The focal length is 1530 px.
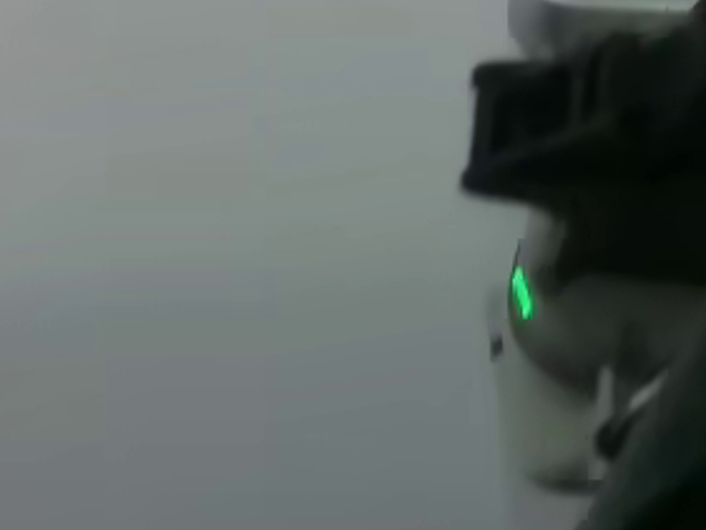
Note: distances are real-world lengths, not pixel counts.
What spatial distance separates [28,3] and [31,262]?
0.138 m

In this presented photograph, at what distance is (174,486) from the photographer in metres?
0.795

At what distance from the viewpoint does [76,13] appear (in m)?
0.812

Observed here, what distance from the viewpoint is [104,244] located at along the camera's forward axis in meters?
0.803

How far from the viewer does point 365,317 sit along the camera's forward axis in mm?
818

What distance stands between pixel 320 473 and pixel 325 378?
0.051m

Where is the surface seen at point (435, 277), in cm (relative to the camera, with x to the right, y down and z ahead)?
(4.4, 0.7, 82.6)

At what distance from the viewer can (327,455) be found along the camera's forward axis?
0.807 m

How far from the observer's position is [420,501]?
811 millimetres

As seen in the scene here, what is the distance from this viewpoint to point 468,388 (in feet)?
2.697

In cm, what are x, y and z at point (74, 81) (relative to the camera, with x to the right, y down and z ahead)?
(-14.8, -9.8, 80.9)

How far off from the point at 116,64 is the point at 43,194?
3.15 inches

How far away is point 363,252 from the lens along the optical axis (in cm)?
82.2

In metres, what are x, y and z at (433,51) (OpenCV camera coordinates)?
(0.043, -0.116, 0.839)

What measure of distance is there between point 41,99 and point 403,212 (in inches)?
7.95

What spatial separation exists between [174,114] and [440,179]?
0.147 metres

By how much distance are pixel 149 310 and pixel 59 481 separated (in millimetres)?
101

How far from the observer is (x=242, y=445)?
2.631 ft
